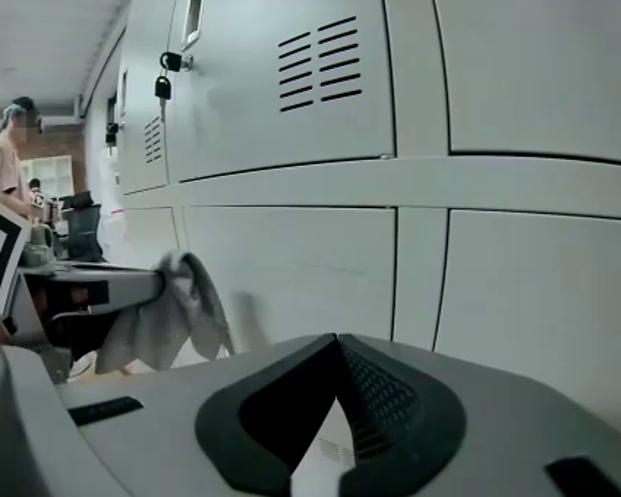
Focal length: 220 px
I want the one farther from the camera, the spot at pixel (513, 156) or the spot at pixel (337, 131).
Answer: the spot at pixel (337, 131)
camera distance: the spot at pixel (235, 276) less than the spot at pixel (361, 274)?
Answer: no
Which is more close to camera, the spot at pixel (412, 305) or the spot at pixel (186, 232)?
Answer: the spot at pixel (412, 305)
For this image, determine the depth of the spot at pixel (410, 195).
Answer: about 0.119 meters
Please give distance of the spot at pixel (337, 131) from the spot at pixel (410, 195).
Answer: about 0.064 meters
